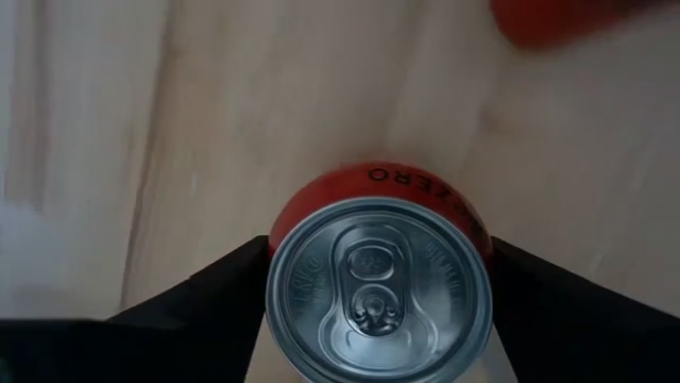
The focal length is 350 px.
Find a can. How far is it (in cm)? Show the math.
Location: (378, 290)
Edges: (270, 271), (486, 273)
Size in the image = sqrt((486 - 270)**2 + (273 - 271)**2) = 216 px
Physical size ~ 5.2 cm
Depth = focal length * physical size / size in the image = 350 * 5.2 / 216 = 8.4 cm
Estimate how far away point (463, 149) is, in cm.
18.8
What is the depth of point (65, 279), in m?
0.24
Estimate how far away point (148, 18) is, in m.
0.19
